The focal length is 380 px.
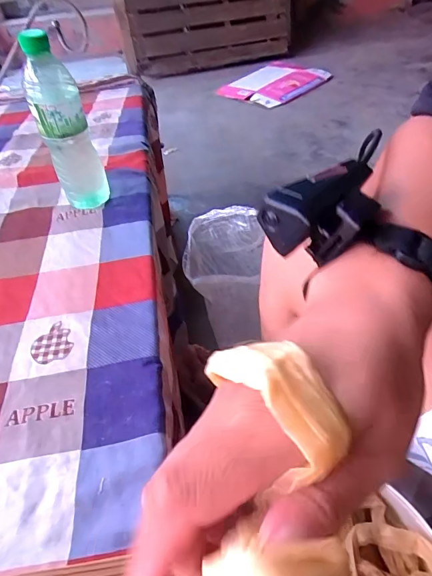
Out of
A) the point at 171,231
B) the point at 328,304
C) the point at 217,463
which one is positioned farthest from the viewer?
the point at 171,231

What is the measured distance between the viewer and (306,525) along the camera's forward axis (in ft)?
0.370

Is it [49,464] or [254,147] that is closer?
[49,464]

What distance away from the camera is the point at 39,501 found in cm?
28.6

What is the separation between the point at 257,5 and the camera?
1.775 m

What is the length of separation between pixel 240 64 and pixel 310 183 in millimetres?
2093

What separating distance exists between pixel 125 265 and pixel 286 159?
1.059 meters

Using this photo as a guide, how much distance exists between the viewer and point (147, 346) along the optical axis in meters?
0.371

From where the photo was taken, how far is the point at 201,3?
1738 millimetres

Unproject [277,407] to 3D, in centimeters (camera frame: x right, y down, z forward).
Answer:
(1.9, 3.8, 11.9)

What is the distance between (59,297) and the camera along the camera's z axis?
1.429ft

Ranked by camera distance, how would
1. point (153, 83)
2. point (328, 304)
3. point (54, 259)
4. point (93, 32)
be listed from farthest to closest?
point (153, 83)
point (93, 32)
point (54, 259)
point (328, 304)

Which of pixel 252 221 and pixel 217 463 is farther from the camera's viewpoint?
pixel 252 221

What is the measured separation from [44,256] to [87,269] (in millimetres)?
68

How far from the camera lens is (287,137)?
4.858 feet

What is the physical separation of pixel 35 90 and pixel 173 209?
0.746 metres

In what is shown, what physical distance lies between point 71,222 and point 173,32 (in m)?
1.644

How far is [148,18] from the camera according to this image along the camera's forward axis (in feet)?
5.691

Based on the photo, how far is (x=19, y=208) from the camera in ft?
1.857

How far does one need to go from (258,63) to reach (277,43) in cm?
12.6

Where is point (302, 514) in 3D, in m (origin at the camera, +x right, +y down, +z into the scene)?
(0.026, 0.069, 0.115)

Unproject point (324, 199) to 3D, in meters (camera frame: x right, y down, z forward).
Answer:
(0.058, -0.047, 0.200)

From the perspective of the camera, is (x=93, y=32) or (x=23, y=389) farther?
(x=93, y=32)
